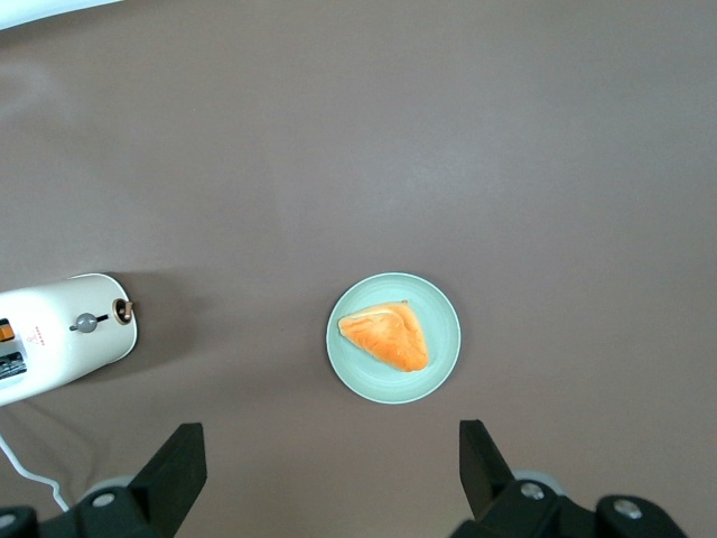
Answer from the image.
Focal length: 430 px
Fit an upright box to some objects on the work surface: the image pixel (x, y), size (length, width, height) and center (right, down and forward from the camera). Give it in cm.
light green plate: [375, 381], [19.4, 19.3, 1.7], [5.2, 10.5, 65.4] cm

